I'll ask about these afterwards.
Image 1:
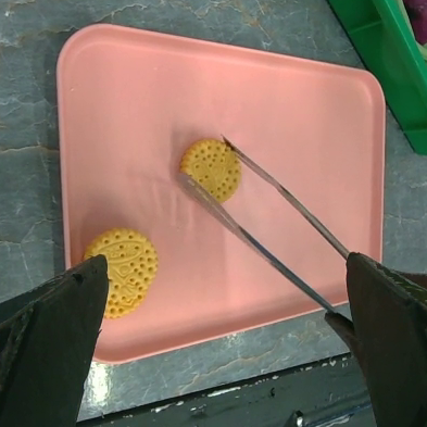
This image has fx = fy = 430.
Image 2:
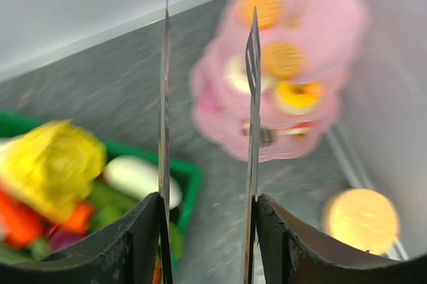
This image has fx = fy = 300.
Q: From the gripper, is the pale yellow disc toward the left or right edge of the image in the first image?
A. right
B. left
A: B
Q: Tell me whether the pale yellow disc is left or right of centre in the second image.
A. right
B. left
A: A
